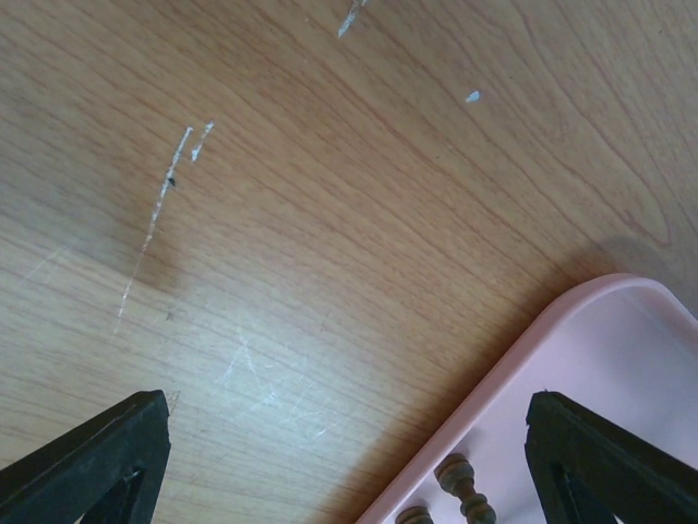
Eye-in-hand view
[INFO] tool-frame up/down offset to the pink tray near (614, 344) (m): 0.033 down
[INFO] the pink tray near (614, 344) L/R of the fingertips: right
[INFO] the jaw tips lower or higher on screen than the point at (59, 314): lower
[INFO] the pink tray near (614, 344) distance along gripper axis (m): 0.074
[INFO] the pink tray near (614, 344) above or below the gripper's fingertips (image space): above
